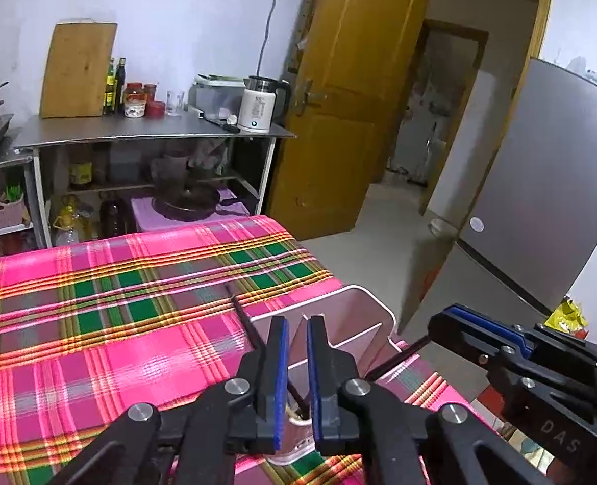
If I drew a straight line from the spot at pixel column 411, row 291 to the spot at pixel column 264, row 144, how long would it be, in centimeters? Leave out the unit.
123.7
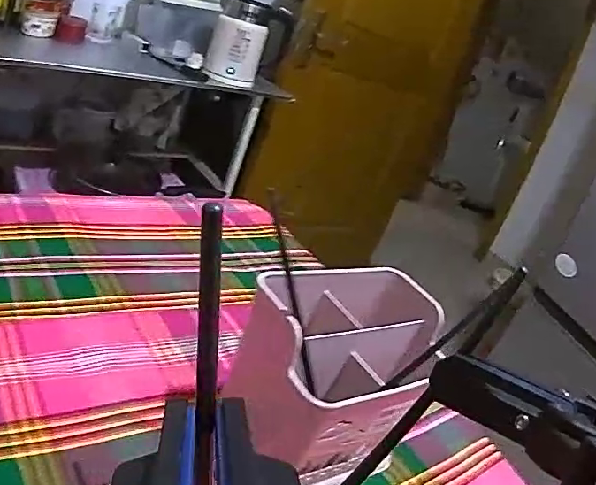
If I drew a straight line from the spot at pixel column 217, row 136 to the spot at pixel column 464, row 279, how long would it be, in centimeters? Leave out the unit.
172.7
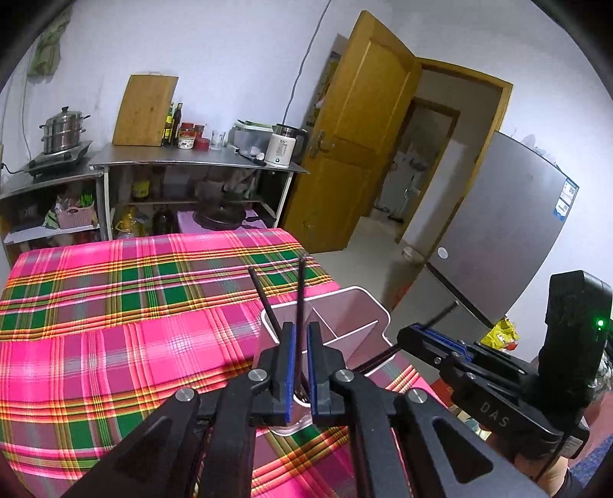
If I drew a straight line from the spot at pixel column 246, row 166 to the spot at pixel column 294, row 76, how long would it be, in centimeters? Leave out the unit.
86.9
